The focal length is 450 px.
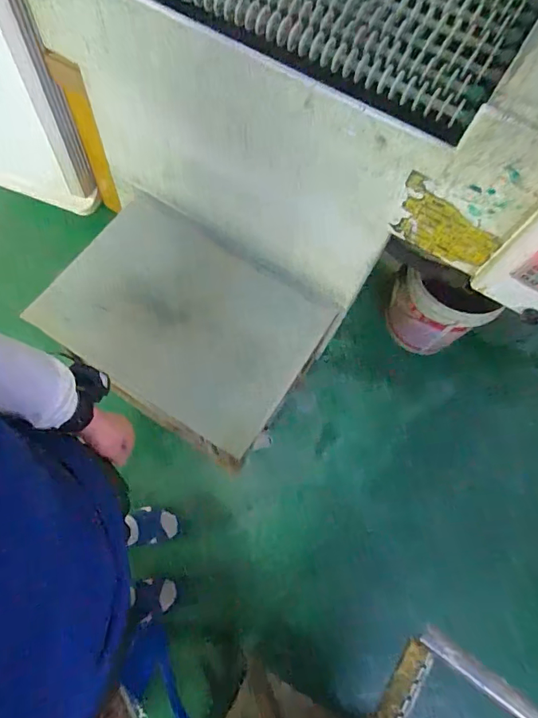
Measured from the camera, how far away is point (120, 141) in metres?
1.013

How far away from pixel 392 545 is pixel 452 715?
0.423 metres

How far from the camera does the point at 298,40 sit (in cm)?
70.0

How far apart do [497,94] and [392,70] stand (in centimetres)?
16.9

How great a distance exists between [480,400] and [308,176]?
0.950 meters

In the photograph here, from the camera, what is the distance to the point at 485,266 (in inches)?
29.50

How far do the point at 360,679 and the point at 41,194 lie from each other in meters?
1.832

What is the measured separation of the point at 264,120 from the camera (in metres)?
0.752

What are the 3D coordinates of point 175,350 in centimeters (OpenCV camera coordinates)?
(-21.0, -1.8, 97.5)

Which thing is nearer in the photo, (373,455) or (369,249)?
(369,249)

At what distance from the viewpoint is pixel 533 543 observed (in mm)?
1259

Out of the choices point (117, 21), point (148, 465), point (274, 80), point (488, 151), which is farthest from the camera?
point (148, 465)

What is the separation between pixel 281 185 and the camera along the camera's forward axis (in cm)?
86.2

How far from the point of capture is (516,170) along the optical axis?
0.607 metres

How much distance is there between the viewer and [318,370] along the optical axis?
162.6 centimetres

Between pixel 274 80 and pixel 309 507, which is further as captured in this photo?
pixel 309 507

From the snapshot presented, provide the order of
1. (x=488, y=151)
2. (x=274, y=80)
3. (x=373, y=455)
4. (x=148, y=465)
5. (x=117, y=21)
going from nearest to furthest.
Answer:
1. (x=488, y=151)
2. (x=274, y=80)
3. (x=117, y=21)
4. (x=148, y=465)
5. (x=373, y=455)

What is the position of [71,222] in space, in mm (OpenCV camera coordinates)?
(-811, -552, 1776)

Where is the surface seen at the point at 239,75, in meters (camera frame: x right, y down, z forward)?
(-0.049, -0.439, 0.698)

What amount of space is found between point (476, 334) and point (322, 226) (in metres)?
0.836

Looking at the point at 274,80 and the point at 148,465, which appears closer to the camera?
the point at 274,80

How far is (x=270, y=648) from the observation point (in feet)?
3.689

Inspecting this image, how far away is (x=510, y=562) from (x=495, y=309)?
68.8 centimetres
